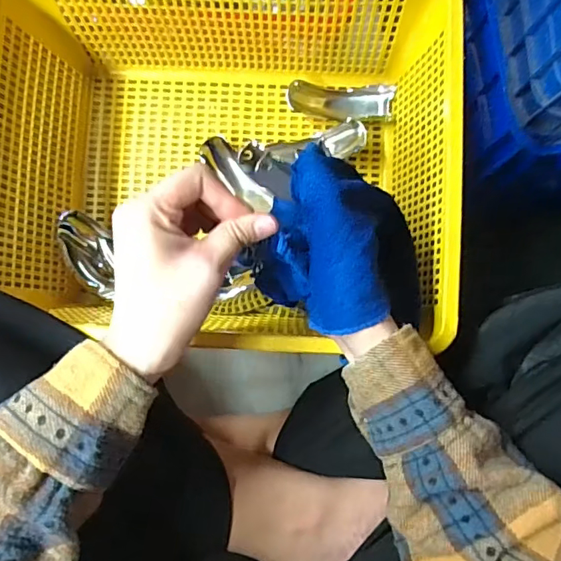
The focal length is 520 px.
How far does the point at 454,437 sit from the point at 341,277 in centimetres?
12.3

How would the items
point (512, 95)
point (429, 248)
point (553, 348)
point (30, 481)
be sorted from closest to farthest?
point (30, 481)
point (553, 348)
point (429, 248)
point (512, 95)

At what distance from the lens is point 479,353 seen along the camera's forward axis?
1.356 ft

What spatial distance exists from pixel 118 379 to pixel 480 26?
28.47 inches

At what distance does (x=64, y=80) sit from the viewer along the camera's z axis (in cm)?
51.3

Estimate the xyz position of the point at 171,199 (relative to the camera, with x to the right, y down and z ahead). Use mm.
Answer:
(-63, -46, 297)

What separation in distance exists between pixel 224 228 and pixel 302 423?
21.8cm

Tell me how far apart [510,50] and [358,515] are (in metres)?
0.597

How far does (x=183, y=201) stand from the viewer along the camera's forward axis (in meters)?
0.303

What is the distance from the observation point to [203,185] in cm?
30.8

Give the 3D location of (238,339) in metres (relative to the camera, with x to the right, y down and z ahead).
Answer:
(-0.032, 0.045, 0.393)

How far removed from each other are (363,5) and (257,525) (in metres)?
0.482

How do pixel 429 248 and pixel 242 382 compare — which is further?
pixel 242 382

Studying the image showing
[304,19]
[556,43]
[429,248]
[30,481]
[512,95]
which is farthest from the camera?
[512,95]

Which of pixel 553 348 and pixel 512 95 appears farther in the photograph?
pixel 512 95

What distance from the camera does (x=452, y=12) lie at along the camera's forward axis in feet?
1.347

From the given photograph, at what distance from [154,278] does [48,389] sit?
0.286 ft

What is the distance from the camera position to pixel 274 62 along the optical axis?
0.531 m

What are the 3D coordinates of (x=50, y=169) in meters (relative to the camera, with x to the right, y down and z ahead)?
(-0.221, -0.107, 0.497)

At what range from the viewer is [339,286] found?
32.9cm

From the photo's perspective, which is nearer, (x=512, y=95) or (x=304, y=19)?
(x=304, y=19)

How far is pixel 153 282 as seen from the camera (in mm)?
297

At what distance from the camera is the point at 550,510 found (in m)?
0.322
